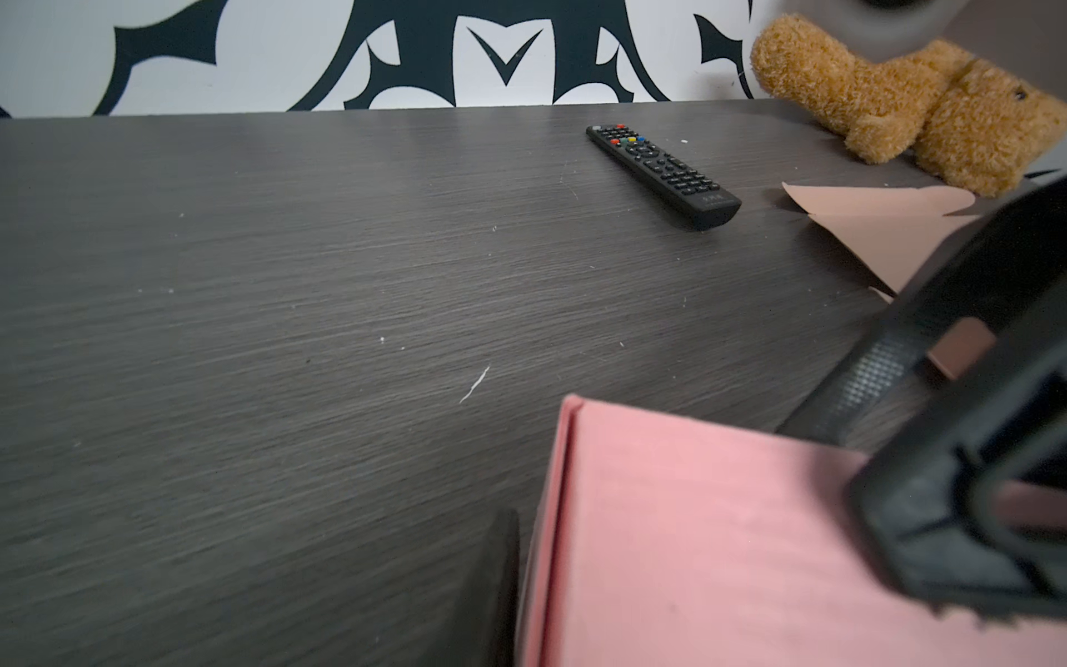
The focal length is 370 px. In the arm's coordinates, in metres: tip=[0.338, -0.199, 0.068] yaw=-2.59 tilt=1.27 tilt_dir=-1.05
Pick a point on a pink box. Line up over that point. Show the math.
Pink box: pixel (694, 559)
Going straight down, the gripper lands at: (544, 533)
Gap right in the picture ≈ 0.016 m
Gap up in the picture ≈ -0.017 m
Picture right, in the arm's axes = (cos(yaw), sin(yaw)) = (cos(-2.59), sin(-2.59)) = (-0.852, -0.524)
Picture up, in the arm's axes = (-sin(yaw), cos(yaw)) = (0.524, -0.852)
Move = gap right × picture right + gap up × picture up = 0.016 × (-0.852, -0.524) + (-0.017) × (0.524, -0.852) = (-0.023, 0.006) m
Goal = tip + move = (0.338, -0.199) + (-0.023, 0.006) = (0.315, -0.193) m
Length of the move = √((-0.023)² + 0.006²) = 0.024 m
Already lined up (within 0.02 m)? 0.024 ≥ 0.02, so no
